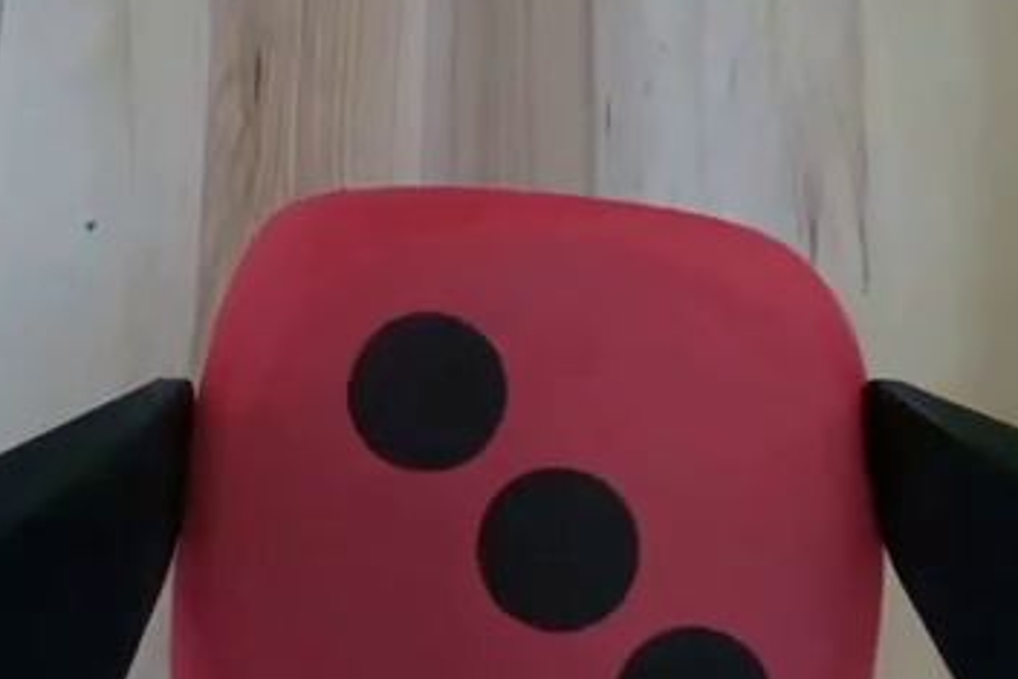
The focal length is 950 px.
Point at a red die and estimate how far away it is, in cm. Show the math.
Location: (533, 567)
Edges: (192, 482), (863, 482)
Apparent span = 863 − 192 = 671 px
Actual span ≈ 7.2 cm
Distance = focal length × actual span ÷ apparent span = 950 × 7.2 ÷ 671 = 10.2 cm
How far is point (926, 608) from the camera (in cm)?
9.4
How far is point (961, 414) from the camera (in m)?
0.094
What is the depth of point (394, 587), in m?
0.099
